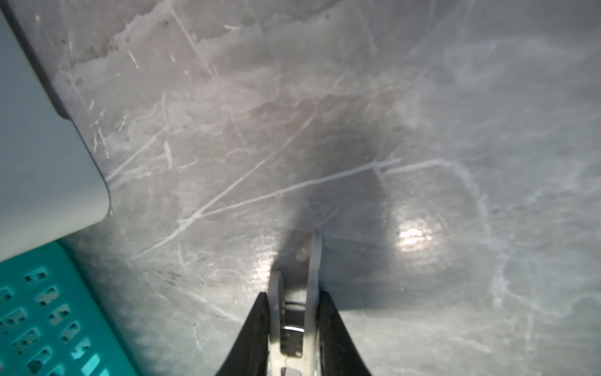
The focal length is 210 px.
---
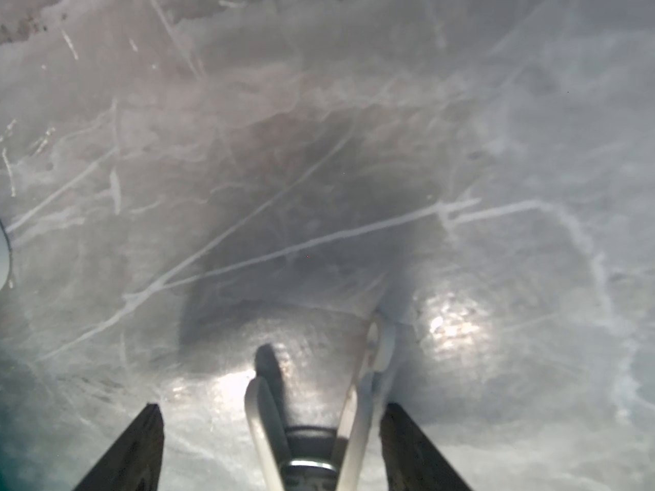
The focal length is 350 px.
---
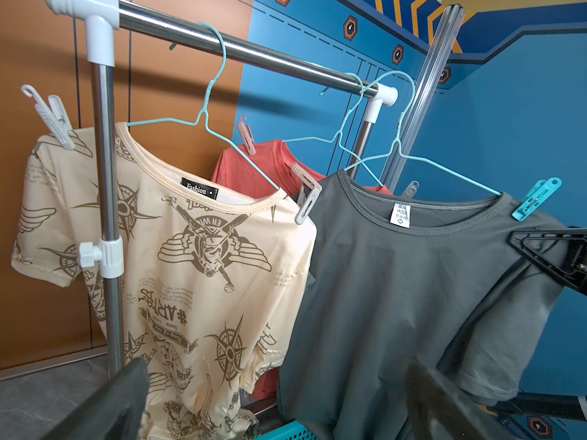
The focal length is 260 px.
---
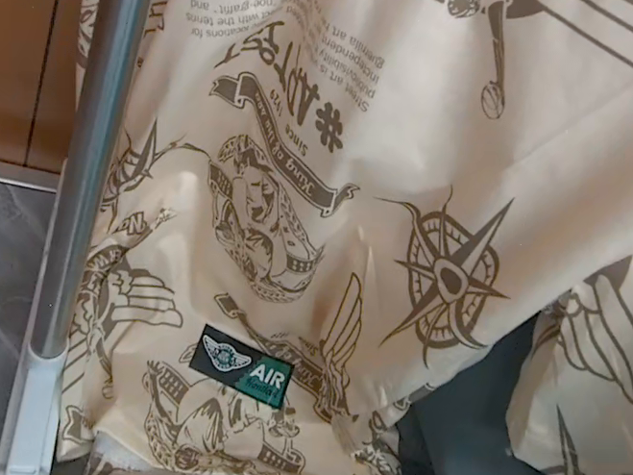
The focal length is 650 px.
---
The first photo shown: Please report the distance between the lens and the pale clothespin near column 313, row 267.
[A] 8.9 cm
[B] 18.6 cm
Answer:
[A] 8.9 cm
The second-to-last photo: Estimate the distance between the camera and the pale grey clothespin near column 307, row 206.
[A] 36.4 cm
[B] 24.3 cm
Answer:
[A] 36.4 cm
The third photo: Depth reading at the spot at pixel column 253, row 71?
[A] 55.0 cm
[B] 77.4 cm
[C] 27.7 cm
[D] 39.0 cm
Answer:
[A] 55.0 cm
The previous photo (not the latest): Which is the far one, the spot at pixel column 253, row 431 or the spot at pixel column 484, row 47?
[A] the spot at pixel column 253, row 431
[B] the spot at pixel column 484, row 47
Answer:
[B] the spot at pixel column 484, row 47
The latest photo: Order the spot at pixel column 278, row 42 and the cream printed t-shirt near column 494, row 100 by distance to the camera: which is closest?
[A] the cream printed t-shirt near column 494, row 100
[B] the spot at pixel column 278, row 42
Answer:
[A] the cream printed t-shirt near column 494, row 100
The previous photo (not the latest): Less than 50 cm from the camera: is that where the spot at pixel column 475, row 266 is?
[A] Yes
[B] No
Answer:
[A] Yes
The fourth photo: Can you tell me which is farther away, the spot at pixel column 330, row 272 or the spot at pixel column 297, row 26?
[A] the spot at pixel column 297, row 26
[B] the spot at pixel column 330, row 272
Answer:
[B] the spot at pixel column 330, row 272
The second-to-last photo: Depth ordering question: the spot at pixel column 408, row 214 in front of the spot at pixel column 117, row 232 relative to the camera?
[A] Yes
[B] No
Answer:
[B] No
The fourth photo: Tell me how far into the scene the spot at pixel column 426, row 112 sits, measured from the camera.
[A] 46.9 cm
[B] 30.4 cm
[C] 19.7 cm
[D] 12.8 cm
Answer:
[B] 30.4 cm
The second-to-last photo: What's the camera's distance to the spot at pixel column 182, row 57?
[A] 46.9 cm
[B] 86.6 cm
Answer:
[A] 46.9 cm
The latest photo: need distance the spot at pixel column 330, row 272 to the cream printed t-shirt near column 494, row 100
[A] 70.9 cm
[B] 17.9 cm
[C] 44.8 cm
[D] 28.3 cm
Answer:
[B] 17.9 cm
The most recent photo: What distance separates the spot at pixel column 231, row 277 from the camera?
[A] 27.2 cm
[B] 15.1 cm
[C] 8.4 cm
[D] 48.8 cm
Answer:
[D] 48.8 cm
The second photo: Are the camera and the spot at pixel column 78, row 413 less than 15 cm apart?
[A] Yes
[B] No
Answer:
[A] Yes
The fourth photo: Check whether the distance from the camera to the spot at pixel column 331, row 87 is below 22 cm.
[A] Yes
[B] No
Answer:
[B] No
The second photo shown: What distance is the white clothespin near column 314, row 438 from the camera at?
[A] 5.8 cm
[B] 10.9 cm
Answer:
[B] 10.9 cm
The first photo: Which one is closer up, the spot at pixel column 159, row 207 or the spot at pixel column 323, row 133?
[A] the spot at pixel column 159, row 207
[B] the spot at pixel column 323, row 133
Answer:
[B] the spot at pixel column 323, row 133
